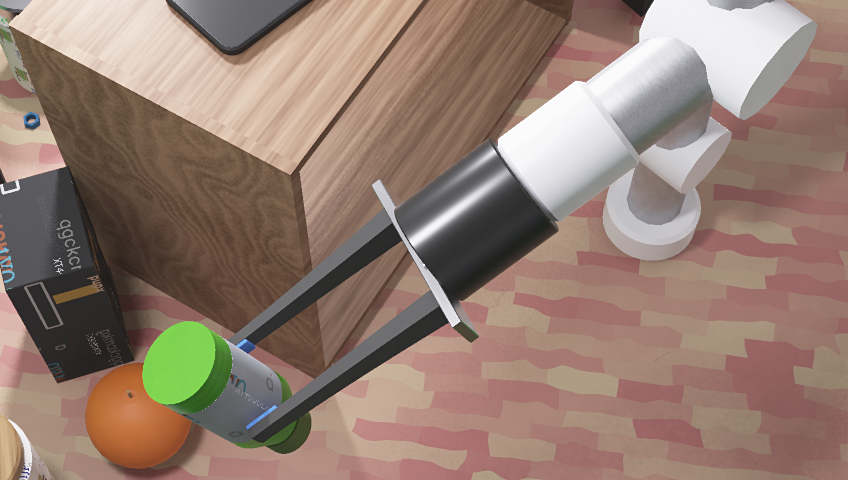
Distance of the bottle at pixel column 218, row 386 from the lens?
A) 1.493 m
B) 0.697 m
B)

Give me the range from the camera to the box at pixel column 60, row 276.
A) 0.397 m
B) 0.621 m
C) 0.254 m
D) 0.970 m
D)

Which lies at a shorter distance from the camera: the point at column 379, row 131 or the point at column 113, row 312?
A) the point at column 379, row 131
B) the point at column 113, row 312
B)

